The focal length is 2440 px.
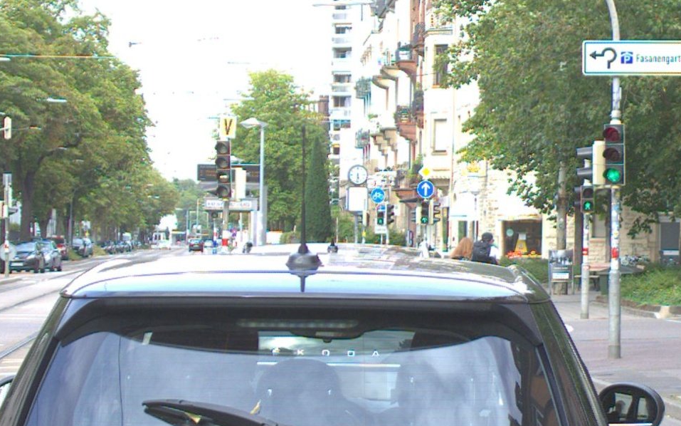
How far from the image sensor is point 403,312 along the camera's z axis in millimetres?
4895

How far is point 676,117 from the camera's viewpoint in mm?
53665

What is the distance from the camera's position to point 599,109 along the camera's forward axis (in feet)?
179

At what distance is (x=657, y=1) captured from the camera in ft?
169

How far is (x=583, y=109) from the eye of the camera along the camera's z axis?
52.4 metres

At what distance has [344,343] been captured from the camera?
16.6 feet

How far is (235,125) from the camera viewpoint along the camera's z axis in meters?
46.2

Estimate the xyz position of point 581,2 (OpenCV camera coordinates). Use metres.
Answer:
(5.27, -4.57, 53.28)

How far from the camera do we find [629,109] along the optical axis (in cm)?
5269

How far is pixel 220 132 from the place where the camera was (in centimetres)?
4612
